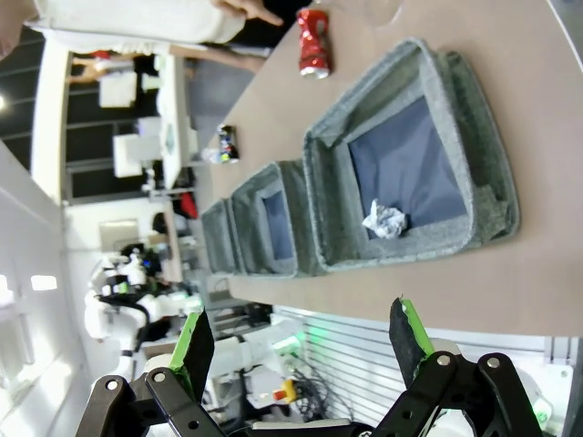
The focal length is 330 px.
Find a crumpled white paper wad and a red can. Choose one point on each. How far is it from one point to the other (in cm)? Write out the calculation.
Crumpled white paper wad: at (385, 220), depth: about 44.4 cm
Red can: at (314, 41), depth: about 50.6 cm
Offset in the image plane: about 32.0 cm
Depth offset = 50.6 - 44.4 = 6.2 cm
Total distance = sqrt(offset in the image plane^2 + depth offset^2) = sqrt(32.0^2 + 6.2^2) = 32.6 cm
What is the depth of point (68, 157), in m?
5.270
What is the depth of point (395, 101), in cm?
40.6
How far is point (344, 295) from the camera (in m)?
0.590
